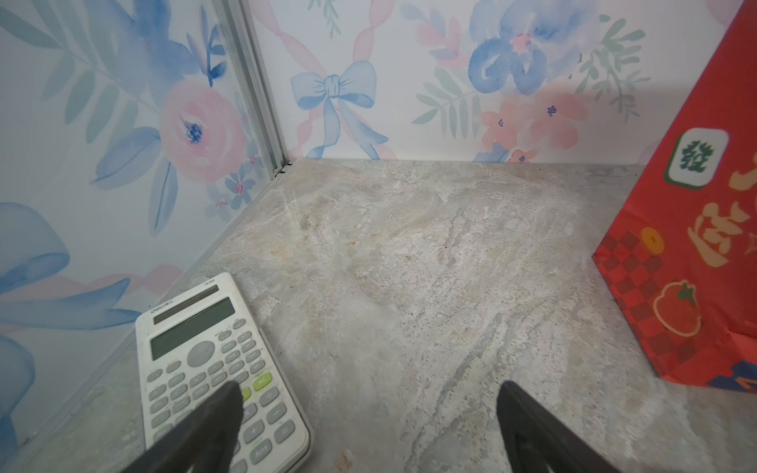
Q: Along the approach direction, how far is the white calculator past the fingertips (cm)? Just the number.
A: 8.7
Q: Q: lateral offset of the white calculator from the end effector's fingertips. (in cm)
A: left by 12.6
